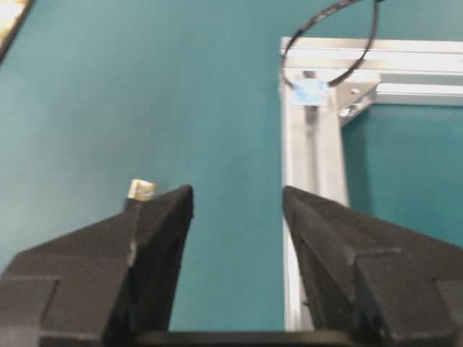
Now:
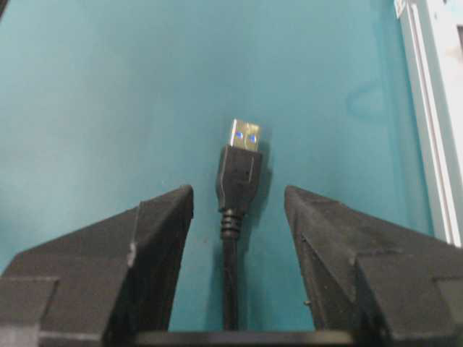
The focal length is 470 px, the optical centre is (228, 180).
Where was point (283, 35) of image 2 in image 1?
[189, 115]
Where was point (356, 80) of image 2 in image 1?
[240, 149]
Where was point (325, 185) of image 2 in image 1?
[204, 228]
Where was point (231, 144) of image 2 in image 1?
[131, 197]
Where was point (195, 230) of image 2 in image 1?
hidden
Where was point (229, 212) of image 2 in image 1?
hidden
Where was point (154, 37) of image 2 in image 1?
[90, 119]
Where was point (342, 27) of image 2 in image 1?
[235, 109]
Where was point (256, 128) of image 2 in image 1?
[151, 185]
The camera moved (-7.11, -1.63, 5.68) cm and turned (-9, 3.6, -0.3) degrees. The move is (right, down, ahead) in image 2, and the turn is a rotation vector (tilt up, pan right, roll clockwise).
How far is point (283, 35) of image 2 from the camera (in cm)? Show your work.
Same point in image 1: (189, 115)
Lens distortion: small
Corrected for the turn = (189, 115) rotated by (9, -3.6, 0.3) degrees = (158, 36)
Disparity in x = 158 - 283 = -125 px
Pixels from centre = 158 - 228 = -70 px
Depth = (focal length * move right - pixels from centre * move ahead) / disparity = (470 * (-7.11) - (-70) * 5.68) / (-125) = (-3341.7 - (-397.6)) / (-125) = -2944.1 / (-125) = 23.6 cm
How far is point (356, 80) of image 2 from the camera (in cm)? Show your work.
Same point in image 1: (240, 149)
Lens distortion: small
Corrected for the turn = (240, 149) rotated by (9, -3.6, 0.3) degrees = (211, 73)
Disparity in x = 211 - 356 = -145 px
Pixels from centre = 211 - 228 = -17 px
Depth = (focal length * move right - pixels from centre * move ahead) / disparity = (470 * (-7.11) - (-17) * 5.68) / (-145) = (-3341.7 - (-96.56)) / (-145) = -3245.14 / (-145) = 22.4 cm
